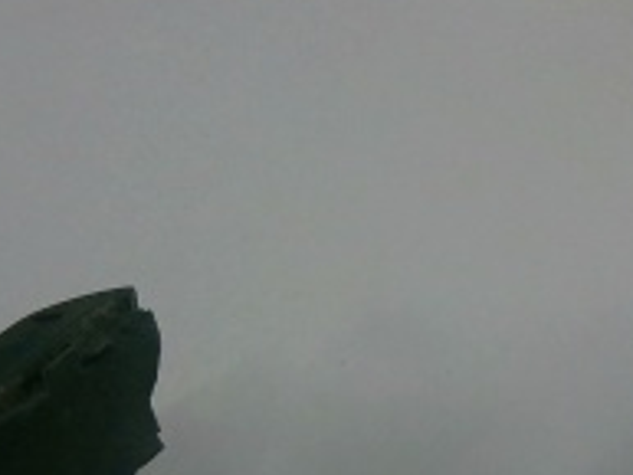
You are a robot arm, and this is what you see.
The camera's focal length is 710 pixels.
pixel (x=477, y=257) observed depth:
7.1 inches.
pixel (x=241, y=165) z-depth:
8.1 inches.
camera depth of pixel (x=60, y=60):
9.6 inches.
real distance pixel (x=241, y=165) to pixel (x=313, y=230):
1.3 inches.
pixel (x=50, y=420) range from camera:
2.9 inches.
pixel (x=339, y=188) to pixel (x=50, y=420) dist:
5.2 inches.
